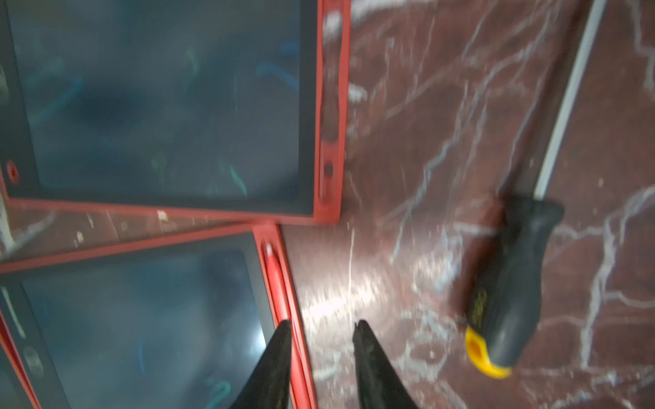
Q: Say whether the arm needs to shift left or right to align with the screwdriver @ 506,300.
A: right
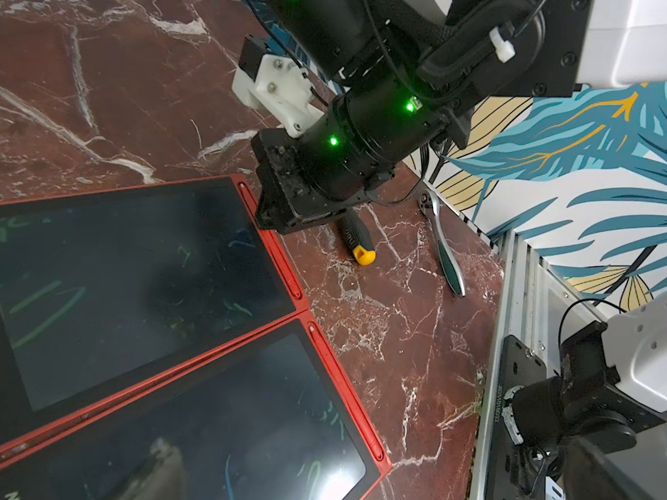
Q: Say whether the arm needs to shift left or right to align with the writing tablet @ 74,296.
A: left
